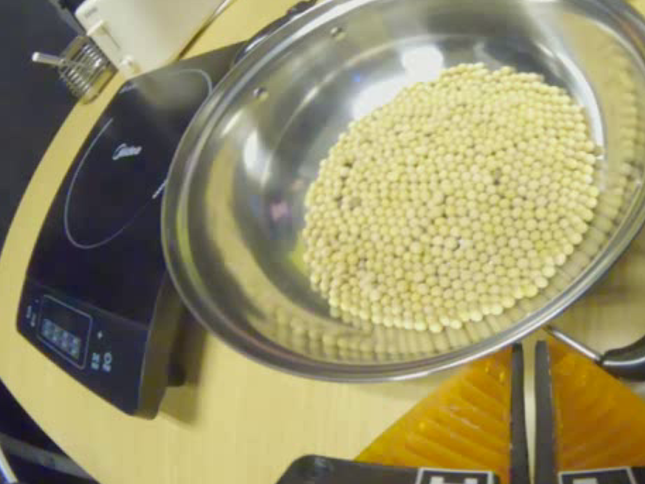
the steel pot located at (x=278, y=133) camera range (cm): 28.3
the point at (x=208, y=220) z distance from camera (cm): 25.3
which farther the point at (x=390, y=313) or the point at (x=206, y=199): point at (x=206, y=199)
